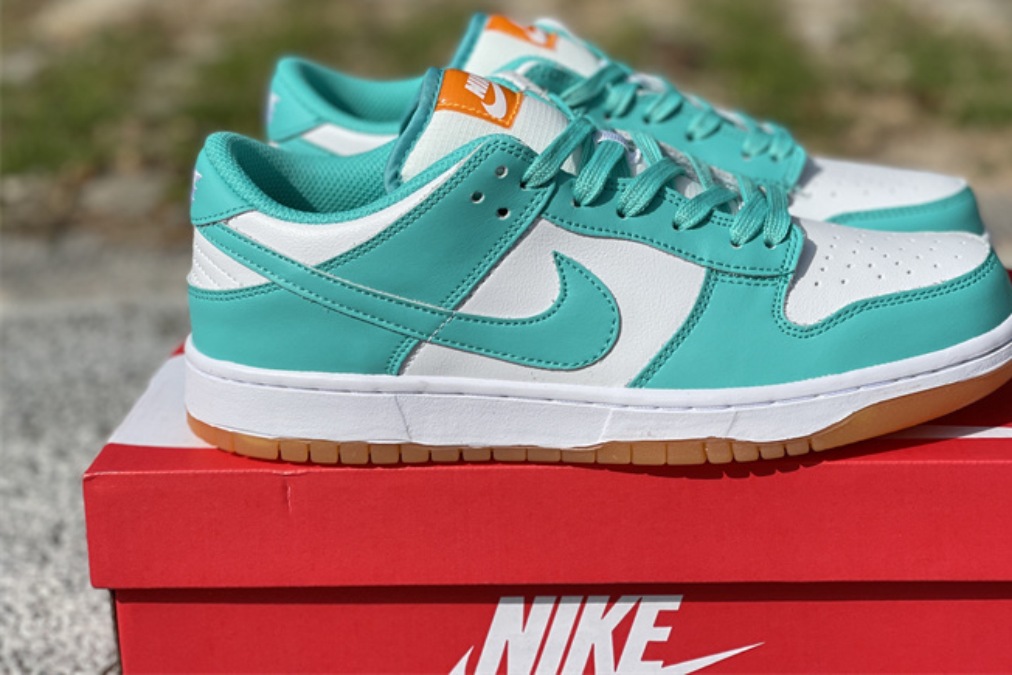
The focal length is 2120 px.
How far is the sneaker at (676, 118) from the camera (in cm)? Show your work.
Edges: (268, 87), (966, 182)
True size across the line of sight ≈ 28.3 cm
Apparent size = √((966 − 268)² + (182 − 87)²) = 704 px
Depth = focal length × true size / apparent size = 2120 × 28.3 / 704 = 85.2 cm
